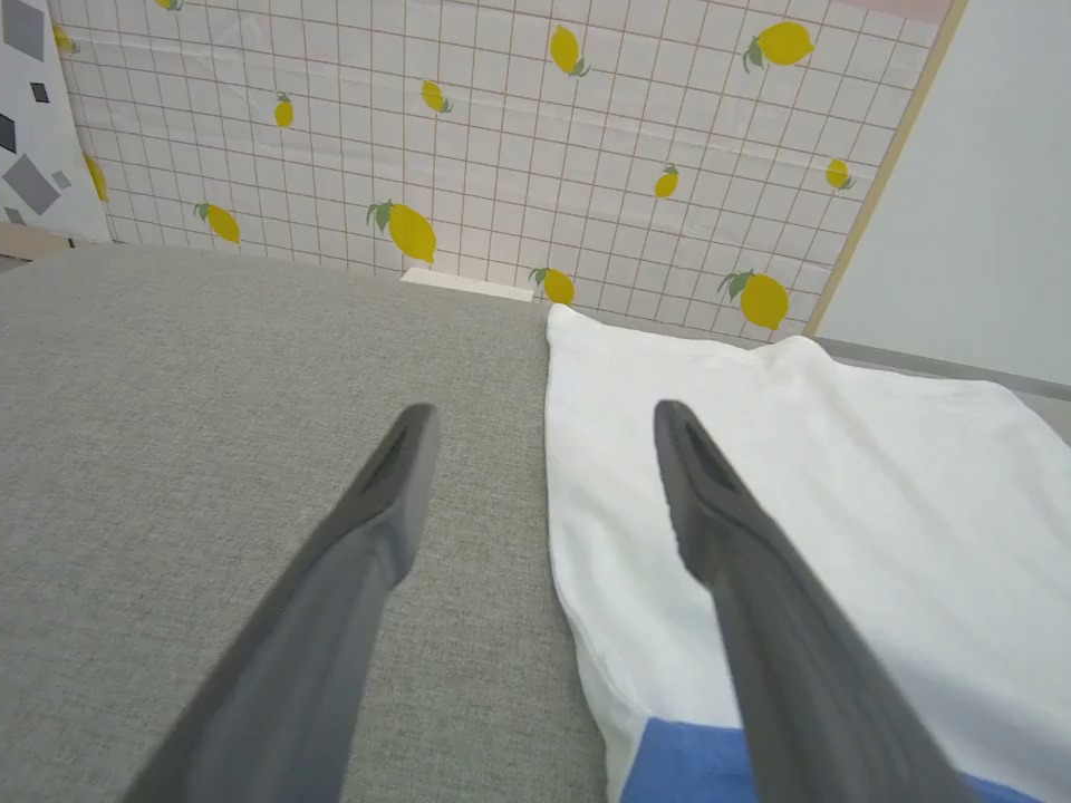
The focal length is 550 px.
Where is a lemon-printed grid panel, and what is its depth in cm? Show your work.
Pixel: (482, 135)
Edges: (103, 172), (878, 172)
Apparent size = 878 - 103 = 775 px
True size ~ 125.7 cm
Distance from the camera = focal length * true size / apparent size = 550 * 125.7 / 775 = 89.2 cm
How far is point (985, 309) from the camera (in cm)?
101.7
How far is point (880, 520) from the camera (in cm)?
25.2
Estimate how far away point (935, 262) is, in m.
0.98
